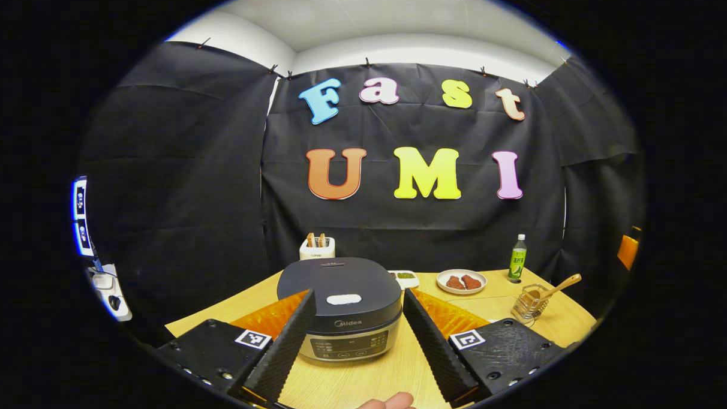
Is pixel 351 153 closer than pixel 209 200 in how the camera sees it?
No

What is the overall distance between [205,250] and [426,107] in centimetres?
140.4

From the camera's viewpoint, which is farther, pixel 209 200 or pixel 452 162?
pixel 452 162

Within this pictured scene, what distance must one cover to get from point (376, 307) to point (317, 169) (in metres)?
0.883

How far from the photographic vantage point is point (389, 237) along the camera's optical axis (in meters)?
0.937

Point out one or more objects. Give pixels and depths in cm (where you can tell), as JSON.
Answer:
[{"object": "dark rice cooker", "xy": [341, 309], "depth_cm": 20.9}, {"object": "wire chopstick holder", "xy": [526, 302]}, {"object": "white toaster", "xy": [317, 248], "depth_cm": 61.9}, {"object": "green bottle", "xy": [516, 266], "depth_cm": 52.2}, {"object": "wooden spoon", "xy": [548, 293]}, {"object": "small dish", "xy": [403, 278], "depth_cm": 67.7}]

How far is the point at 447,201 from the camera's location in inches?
35.49

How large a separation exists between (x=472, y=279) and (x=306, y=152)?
1050mm

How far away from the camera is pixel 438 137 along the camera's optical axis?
905mm

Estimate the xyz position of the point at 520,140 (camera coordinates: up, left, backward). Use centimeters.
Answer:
(43.7, -90.5, -76.3)

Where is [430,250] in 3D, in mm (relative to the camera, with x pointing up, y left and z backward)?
(-264, -345, -909)

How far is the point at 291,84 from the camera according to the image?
972 millimetres

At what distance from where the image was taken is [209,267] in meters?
0.645

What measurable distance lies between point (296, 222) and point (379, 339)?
2.772ft

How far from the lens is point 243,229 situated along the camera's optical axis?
854mm

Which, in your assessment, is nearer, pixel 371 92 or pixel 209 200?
pixel 209 200

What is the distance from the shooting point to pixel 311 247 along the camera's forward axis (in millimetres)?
626

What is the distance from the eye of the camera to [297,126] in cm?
98.4
